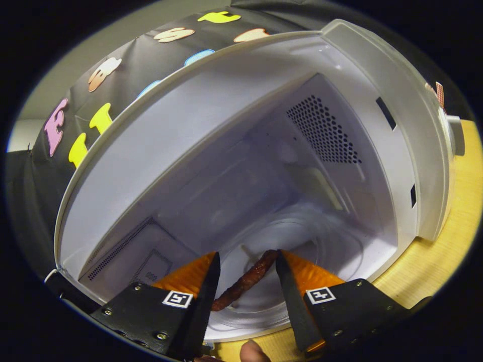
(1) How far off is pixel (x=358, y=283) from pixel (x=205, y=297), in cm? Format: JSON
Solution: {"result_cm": 8}
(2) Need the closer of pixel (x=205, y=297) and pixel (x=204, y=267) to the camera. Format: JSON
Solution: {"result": "pixel (x=205, y=297)"}
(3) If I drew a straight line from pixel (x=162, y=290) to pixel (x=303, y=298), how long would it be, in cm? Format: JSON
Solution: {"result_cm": 7}
